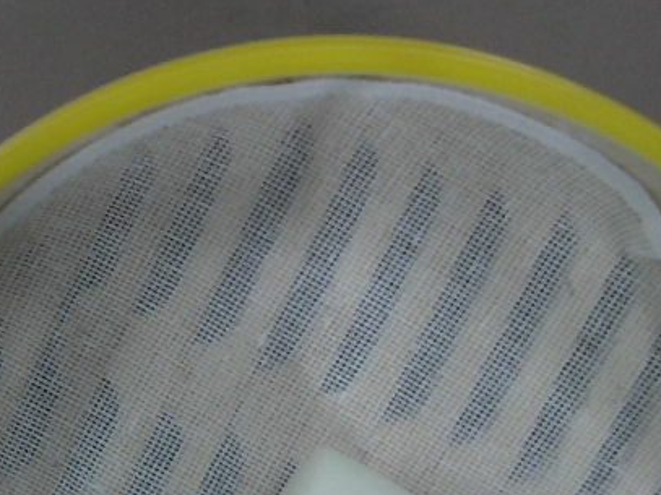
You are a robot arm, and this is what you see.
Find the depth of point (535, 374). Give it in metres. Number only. 0.179
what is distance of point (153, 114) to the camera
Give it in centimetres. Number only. 14.9
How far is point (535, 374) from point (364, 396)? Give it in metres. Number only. 0.040
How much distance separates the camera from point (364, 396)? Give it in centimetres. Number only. 17.7
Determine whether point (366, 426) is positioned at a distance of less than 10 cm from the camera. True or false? false
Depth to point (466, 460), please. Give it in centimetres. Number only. 17.8
